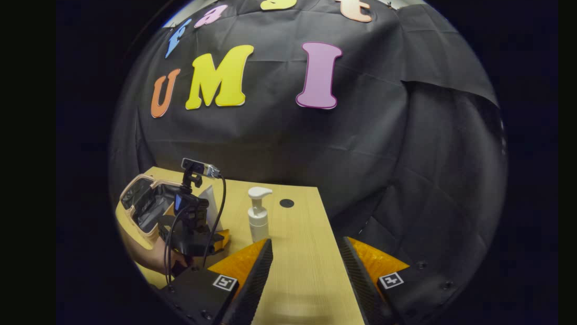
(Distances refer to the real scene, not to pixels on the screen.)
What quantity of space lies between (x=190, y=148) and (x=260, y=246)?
74.7 centimetres

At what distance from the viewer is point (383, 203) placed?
81.7cm

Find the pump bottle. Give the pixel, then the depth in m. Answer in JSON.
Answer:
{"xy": [258, 213], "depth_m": 0.331}

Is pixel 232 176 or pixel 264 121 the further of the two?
pixel 232 176

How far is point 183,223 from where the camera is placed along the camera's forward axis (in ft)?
0.73

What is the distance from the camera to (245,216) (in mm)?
501

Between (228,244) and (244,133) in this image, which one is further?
(244,133)

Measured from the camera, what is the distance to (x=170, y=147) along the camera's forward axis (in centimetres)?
69.5

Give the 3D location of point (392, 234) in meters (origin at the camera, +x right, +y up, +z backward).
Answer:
(0.575, -0.469, -0.719)

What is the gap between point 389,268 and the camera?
0.225 feet

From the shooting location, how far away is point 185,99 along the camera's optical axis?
61.9 centimetres

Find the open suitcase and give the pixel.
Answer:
[142, 203]

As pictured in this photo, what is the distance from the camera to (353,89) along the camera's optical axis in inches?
23.63

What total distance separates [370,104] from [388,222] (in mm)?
726

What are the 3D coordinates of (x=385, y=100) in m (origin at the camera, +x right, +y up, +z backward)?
(0.440, 0.337, -0.624)

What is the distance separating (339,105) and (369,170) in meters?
0.38

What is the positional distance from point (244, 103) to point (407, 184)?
0.87m

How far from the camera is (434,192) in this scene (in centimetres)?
51.5
